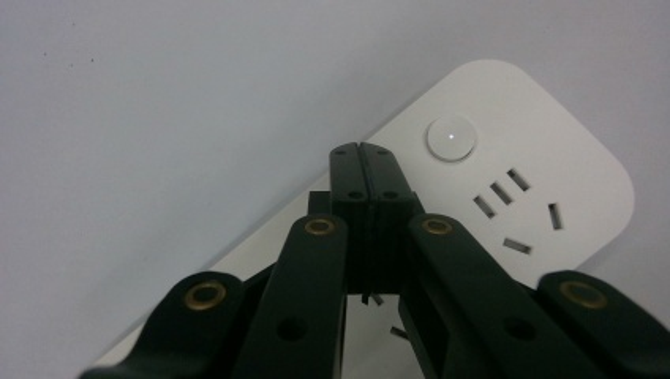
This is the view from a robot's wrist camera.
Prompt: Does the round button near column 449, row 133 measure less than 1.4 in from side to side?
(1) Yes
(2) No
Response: 1

